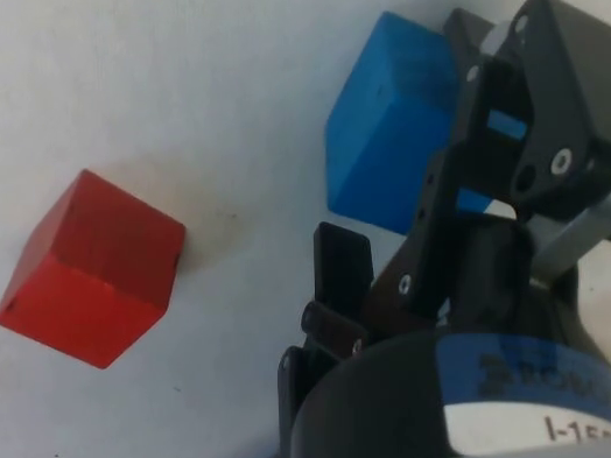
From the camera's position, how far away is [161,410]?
411mm

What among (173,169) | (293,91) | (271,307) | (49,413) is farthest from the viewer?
(49,413)

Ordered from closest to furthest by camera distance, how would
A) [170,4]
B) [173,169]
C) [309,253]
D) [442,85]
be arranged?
[442,85] → [170,4] → [173,169] → [309,253]

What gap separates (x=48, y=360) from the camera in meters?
0.379

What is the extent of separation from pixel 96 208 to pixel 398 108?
13.7 cm

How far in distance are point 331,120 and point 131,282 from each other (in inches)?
3.82

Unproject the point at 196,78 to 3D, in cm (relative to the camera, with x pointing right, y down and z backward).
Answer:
(-3.9, -5.4, -25.7)

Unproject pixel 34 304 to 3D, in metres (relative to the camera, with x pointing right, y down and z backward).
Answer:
(-0.102, 0.028, -0.269)

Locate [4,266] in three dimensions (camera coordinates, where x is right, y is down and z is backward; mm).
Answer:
(-138, 17, -329)

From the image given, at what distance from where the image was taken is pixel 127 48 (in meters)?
0.249

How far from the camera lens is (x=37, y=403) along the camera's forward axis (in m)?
0.408

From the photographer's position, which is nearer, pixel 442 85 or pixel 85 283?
pixel 442 85

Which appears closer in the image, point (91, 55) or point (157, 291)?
point (91, 55)

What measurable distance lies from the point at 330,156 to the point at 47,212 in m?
0.133

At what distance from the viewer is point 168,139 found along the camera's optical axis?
0.276 meters

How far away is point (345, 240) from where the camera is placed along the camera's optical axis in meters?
0.232

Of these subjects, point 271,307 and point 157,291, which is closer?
point 157,291

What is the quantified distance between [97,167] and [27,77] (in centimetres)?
4.4

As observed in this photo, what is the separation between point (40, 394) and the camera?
401 millimetres

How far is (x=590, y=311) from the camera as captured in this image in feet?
1.120

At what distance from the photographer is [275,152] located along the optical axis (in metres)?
0.278

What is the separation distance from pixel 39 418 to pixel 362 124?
300 mm

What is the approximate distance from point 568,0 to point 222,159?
13.7 cm
